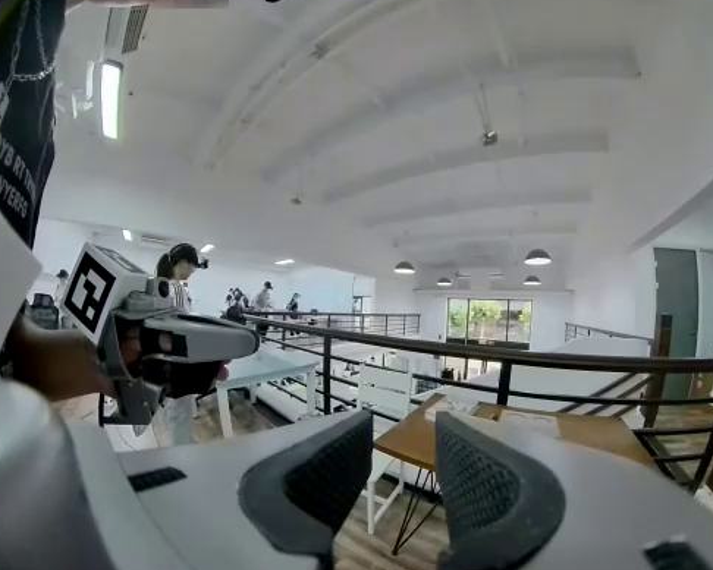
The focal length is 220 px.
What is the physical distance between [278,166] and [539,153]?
4599mm

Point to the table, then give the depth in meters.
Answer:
[591, 431], 0.470 meters

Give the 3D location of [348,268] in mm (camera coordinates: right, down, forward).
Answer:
(-233, -456, 6283)

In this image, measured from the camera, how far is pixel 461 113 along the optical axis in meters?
2.414

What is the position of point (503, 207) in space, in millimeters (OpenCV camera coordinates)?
(3191, -1825, 4124)

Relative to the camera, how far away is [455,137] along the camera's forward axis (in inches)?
113.82

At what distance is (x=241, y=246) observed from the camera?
227.88 inches

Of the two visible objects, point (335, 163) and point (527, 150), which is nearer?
point (527, 150)

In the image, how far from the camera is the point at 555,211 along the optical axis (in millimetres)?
3749

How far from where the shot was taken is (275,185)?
4.787 metres

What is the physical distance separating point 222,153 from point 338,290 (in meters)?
4.286

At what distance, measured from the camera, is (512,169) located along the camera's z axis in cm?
315.2

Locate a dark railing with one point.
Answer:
[518,365]

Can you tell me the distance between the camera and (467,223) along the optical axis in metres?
5.424

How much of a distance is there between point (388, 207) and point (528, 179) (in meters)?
3.349

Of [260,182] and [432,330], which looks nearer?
[260,182]

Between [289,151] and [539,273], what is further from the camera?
[539,273]

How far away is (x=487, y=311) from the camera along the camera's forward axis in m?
6.030

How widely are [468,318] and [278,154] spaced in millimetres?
6455
